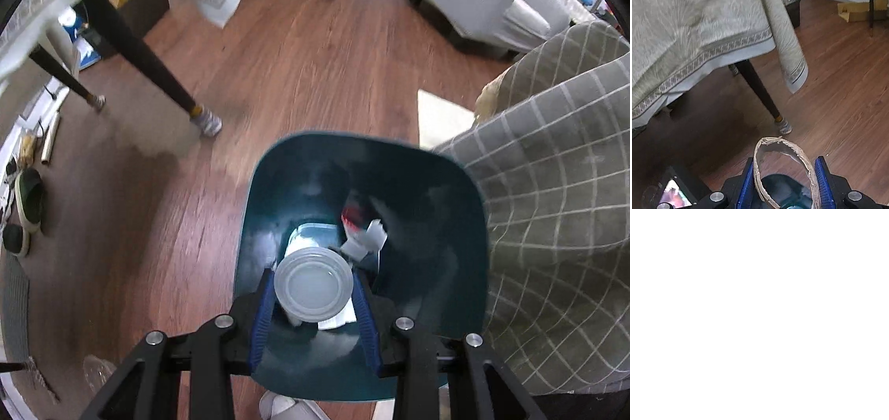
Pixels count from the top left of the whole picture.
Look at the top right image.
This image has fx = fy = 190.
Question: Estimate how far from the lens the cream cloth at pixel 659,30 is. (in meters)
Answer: 0.27m

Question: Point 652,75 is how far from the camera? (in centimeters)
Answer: 30cm

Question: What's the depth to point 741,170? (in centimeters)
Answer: 69cm

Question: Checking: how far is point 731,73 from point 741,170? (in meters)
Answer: 0.64m

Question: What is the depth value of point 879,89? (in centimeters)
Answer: 76cm

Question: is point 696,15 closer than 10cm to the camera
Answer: no

